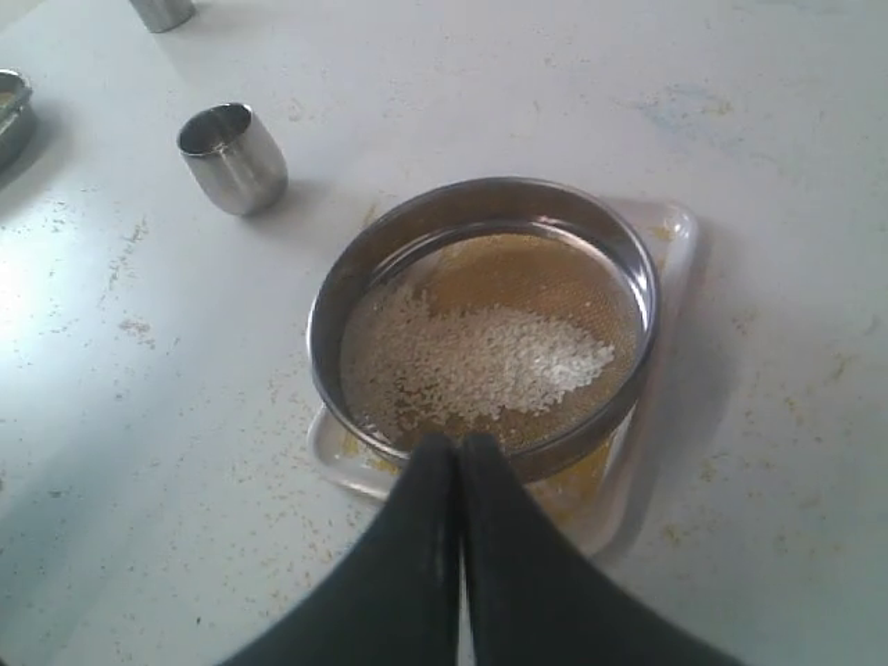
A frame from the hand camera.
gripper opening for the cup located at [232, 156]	0.067 m
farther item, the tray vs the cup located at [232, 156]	The cup
